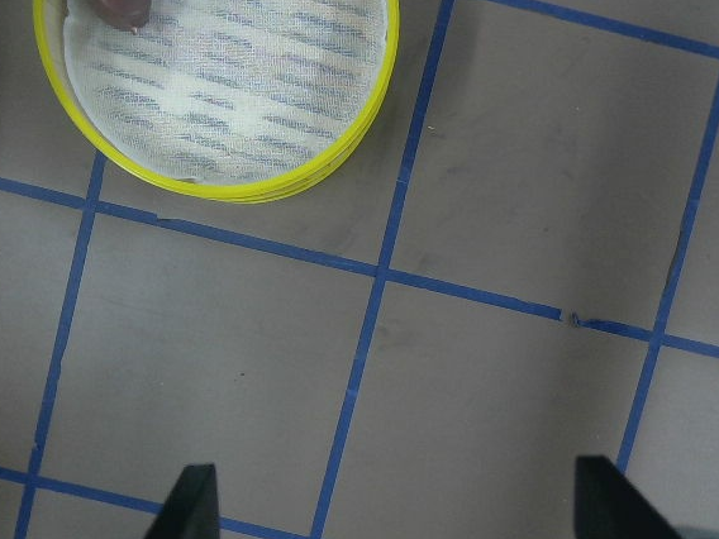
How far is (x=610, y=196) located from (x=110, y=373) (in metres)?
0.440

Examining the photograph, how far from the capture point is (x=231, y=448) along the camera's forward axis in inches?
19.52

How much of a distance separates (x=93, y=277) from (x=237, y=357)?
136 mm

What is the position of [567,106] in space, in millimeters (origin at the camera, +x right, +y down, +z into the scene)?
(170, -133, 476)

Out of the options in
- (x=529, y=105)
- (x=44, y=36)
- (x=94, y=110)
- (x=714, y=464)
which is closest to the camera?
(x=44, y=36)

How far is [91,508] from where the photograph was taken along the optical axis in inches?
19.61

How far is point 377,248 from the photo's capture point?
0.483 metres

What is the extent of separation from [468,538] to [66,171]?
0.456 meters

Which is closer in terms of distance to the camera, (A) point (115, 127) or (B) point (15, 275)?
(A) point (115, 127)

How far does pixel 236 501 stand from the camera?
0.500 m

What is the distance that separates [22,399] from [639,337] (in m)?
0.520

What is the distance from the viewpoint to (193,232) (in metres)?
0.479

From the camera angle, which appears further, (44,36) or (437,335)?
(437,335)

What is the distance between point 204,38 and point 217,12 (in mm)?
19

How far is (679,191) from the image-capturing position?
1.586 feet

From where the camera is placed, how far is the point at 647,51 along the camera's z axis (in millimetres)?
473

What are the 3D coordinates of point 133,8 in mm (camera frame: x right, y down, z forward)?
(-140, -163, 357)

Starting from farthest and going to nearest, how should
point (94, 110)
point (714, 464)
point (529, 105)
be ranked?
point (714, 464) → point (529, 105) → point (94, 110)

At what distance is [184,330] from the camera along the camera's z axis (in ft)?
1.594

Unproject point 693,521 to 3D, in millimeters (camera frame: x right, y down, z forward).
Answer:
(288, 218, 511)

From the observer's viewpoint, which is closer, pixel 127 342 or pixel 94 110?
pixel 94 110

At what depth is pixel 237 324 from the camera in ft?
1.596

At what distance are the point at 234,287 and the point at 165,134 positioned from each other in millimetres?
146
